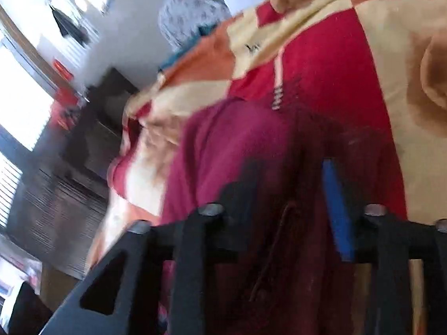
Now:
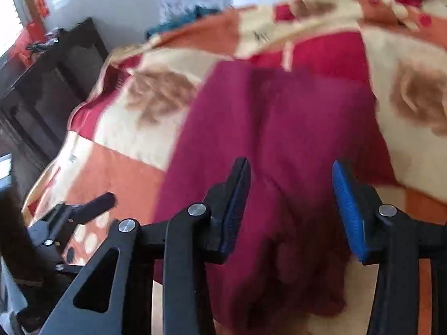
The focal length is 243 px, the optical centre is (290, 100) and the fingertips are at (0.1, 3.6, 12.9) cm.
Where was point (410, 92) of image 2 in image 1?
[434, 78]
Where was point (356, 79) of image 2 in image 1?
[360, 78]
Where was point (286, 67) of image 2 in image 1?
[278, 82]
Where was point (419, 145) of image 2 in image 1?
out of view
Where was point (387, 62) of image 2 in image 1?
[396, 42]
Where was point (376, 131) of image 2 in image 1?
[393, 158]
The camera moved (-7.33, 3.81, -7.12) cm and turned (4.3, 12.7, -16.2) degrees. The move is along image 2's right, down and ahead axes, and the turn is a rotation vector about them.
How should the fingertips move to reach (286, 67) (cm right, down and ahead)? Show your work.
Match in image 1: (278, 82)
Lens distortion: small
Corrected for the turn = (278, 82) rotated by (-4.3, -12.7, 16.2) degrees = (227, 89)
Parallax in x = 227 - 286 = -59 px
Pixels from centre = 227 - 290 = -63 px
Depth = (focal length * move right - pixels from centre * move ahead) / parallax = (243 * (-7.33) - (-63) * (-7.12)) / (-59) = (-1781.19 - 448.56) / (-59) = -2229.75 / (-59) = 37.8 cm
Right of the camera = (x - centre x) * depth / focal length = (286 - 290) * 37.8 / 243 = -0.6 cm
Down from the camera = (y - centre y) * depth / focal length = (67 - 100) * 37.8 / 243 = -5.1 cm
From the fingertips = (right, down, depth) - fingertips = (-0.6, -5.1, 37.8) - (0.1, 3.6, 12.9) = (-0.7, -8.7, 24.9) cm
Between the fingers? no
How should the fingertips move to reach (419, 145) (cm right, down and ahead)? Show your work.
Match in image 1: out of view, so can't triangulate
Depth by eye ~ 22.6 cm
Right of the camera ~ 13.5 cm
Down from the camera ~ 4.7 cm
From the fingertips = (right, down, depth) - fingertips = (13.5, 4.7, 22.6) - (0.1, 3.6, 12.9) = (13.4, 1.1, 9.7) cm
Between the fingers? no
